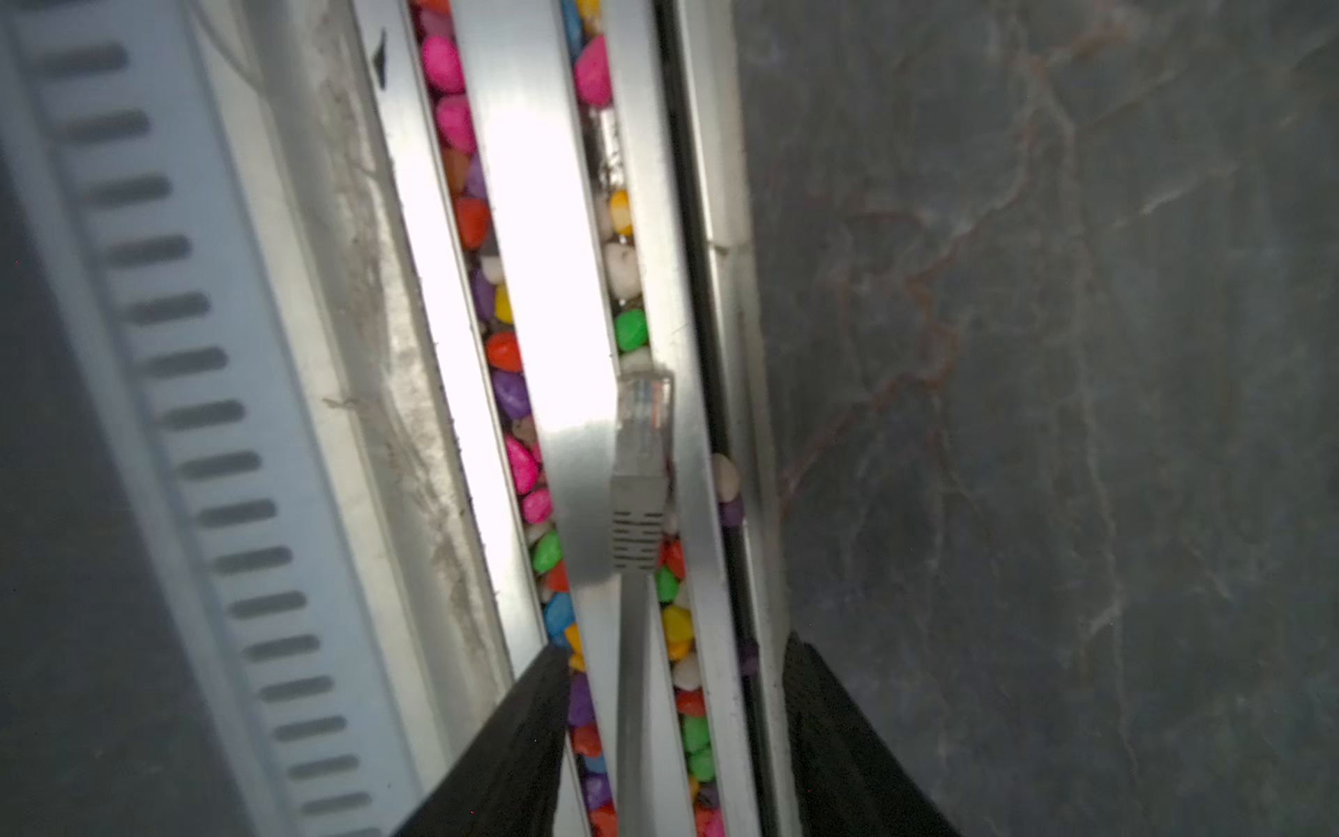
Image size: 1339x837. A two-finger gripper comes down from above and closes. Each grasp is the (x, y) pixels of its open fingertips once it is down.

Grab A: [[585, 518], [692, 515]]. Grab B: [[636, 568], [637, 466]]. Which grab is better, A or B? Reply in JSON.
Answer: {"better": "A", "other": "slips"}

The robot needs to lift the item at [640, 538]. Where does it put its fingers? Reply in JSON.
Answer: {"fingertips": [[531, 518], [743, 512]]}

